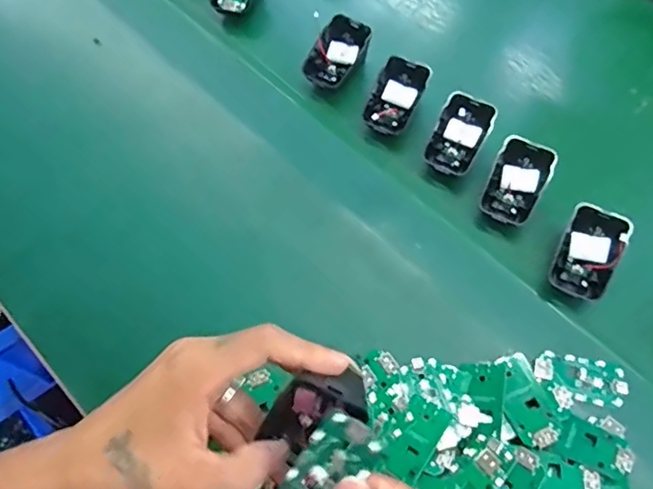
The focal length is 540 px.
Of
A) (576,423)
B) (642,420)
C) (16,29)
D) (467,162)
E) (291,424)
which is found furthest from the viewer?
(16,29)

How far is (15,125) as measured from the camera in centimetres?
66.1

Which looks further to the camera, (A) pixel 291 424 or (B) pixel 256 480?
(A) pixel 291 424

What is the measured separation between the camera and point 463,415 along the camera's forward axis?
36.3 cm

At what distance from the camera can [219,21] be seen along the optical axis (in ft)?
1.922

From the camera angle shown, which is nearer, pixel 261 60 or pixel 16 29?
pixel 261 60

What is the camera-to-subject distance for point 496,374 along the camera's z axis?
0.376 meters

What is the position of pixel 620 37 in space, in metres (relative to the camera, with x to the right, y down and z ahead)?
(0.350, -0.246, 0.627)

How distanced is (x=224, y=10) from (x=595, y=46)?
444 mm

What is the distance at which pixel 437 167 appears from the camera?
0.462 metres

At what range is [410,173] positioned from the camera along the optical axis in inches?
20.65

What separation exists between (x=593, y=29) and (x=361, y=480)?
63.2cm

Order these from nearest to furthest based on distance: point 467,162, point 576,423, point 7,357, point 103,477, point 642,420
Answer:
point 103,477 → point 576,423 → point 467,162 → point 642,420 → point 7,357

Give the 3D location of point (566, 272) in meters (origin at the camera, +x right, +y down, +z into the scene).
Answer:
(0.189, 0.022, 0.416)

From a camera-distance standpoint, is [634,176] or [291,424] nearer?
[291,424]

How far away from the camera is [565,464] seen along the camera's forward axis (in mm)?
344

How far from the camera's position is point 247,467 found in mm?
262

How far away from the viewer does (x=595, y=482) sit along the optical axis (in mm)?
333

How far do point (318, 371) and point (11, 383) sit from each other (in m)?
0.450

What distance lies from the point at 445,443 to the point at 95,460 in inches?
8.37

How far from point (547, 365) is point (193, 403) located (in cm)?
25.1

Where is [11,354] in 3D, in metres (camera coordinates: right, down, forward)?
(-0.314, 0.110, 0.558)

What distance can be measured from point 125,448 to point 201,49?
1.561ft
